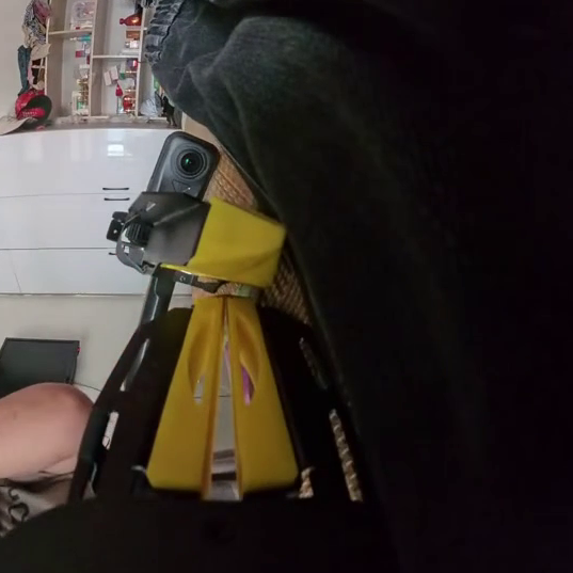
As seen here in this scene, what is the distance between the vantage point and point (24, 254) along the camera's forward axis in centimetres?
197.7

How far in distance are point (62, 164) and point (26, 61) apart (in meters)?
1.19

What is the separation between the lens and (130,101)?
223.8cm

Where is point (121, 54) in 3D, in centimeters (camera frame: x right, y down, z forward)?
(-129.8, -200.7, 191.1)

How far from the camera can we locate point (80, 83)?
6.497ft

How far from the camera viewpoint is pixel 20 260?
6.534 feet

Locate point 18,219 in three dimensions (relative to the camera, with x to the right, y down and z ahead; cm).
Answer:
(-214.1, -58.9, 182.6)

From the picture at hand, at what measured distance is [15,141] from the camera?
60.93 inches

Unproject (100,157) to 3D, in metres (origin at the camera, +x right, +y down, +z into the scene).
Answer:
(-1.345, -0.994, 1.890)

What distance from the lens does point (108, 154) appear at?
6.228ft

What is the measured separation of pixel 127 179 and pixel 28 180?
0.83 m

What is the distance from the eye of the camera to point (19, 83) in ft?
5.60

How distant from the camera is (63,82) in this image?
1966 millimetres

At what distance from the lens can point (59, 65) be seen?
182.8cm
